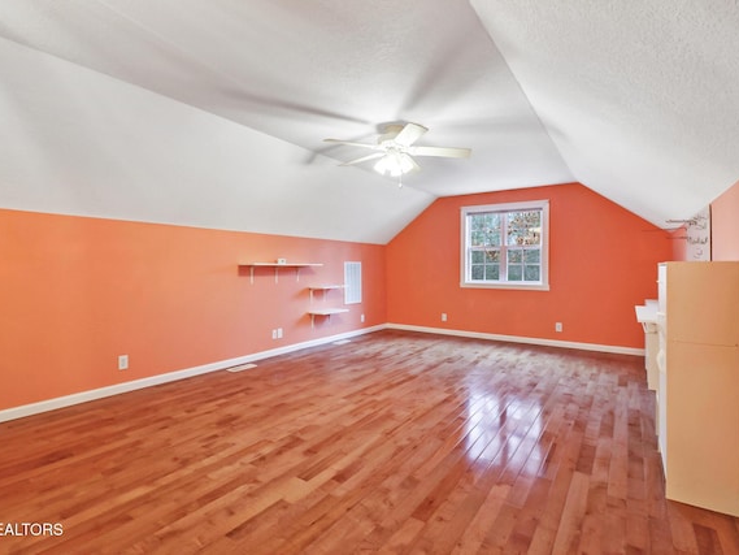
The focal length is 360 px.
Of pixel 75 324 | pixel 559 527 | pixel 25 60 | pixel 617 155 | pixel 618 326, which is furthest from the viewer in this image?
pixel 618 326

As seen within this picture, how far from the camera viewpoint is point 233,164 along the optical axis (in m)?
3.75

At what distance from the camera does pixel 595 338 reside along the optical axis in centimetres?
550

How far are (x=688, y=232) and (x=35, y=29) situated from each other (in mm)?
5588

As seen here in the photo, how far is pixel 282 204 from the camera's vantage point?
4.76 metres

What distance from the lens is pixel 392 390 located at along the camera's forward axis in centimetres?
382

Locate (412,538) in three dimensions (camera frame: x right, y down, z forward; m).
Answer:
(0.20, 1.24, 1.73)

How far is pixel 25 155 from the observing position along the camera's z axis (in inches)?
107

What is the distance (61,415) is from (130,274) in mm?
1402

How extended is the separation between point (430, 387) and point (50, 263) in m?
3.85

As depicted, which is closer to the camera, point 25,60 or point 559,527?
point 559,527

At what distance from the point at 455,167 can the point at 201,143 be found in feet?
9.99

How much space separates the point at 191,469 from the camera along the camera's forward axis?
2.28 metres

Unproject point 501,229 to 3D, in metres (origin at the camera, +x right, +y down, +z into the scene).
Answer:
(2.26, -0.83, 6.29)

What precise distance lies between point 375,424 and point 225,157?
2.91 m

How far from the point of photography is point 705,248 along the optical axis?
9.83ft

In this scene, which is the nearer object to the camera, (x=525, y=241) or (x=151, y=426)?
(x=151, y=426)

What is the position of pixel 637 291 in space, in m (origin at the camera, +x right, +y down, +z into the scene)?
(3.74, 0.20, 5.18)

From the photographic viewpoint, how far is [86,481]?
2151 millimetres

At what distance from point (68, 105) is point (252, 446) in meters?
2.76

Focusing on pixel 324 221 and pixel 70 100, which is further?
pixel 324 221

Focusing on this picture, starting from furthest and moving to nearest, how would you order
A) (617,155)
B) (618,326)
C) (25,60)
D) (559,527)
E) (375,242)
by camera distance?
(375,242) → (618,326) → (617,155) → (25,60) → (559,527)

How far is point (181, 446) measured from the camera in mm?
2583
